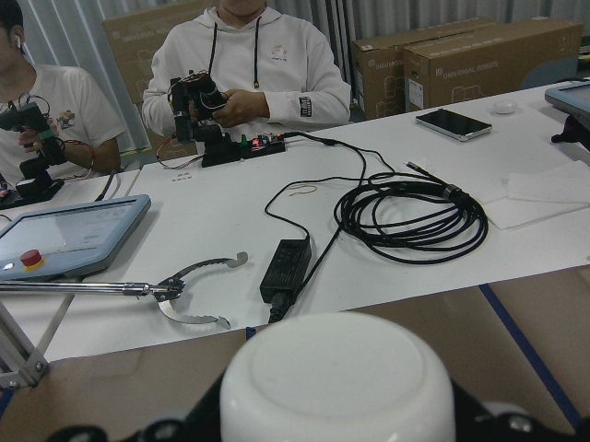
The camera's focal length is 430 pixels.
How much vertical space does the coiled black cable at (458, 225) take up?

0.020 m

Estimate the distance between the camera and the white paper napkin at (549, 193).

0.660 m

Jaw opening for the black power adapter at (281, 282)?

0.050 m

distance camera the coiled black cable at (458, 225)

0.632 m

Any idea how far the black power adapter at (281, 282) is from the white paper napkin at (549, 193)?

0.440 m

